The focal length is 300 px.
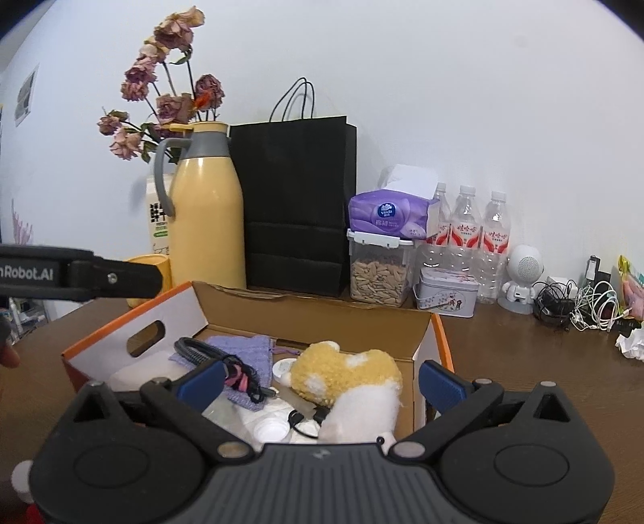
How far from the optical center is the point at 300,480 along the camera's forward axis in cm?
4.7

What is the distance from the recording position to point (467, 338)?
41.8cm

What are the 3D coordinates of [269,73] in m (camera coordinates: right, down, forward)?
(-0.126, -0.503, 0.551)

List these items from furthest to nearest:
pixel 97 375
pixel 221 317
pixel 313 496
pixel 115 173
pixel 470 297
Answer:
1. pixel 115 173
2. pixel 470 297
3. pixel 221 317
4. pixel 97 375
5. pixel 313 496

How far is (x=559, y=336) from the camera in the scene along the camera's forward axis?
41.2 cm

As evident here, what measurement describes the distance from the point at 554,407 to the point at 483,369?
1.017 feet

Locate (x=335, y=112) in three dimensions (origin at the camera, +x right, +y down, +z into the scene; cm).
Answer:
(2.5, -37.6, 55.2)

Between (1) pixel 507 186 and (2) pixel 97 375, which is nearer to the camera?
(2) pixel 97 375

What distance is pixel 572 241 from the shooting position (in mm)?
486

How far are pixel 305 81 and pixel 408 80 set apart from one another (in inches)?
8.61

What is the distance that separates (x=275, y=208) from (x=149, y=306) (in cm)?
31.4

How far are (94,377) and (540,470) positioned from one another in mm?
328

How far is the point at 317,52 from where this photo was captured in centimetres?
50.8

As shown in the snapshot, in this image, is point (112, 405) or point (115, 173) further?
point (115, 173)

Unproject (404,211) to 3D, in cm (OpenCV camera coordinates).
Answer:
(12.6, -12.4, 44.5)

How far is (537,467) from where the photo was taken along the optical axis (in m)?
0.041

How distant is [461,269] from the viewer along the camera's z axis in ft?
1.769

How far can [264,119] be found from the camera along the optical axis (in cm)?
59.3

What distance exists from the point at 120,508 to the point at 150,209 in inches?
24.79

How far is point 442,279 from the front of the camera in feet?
1.580

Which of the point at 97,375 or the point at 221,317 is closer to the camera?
the point at 97,375

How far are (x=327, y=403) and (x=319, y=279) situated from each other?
1.078 feet

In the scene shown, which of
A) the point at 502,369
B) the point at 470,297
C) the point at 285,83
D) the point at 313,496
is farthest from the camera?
the point at 285,83
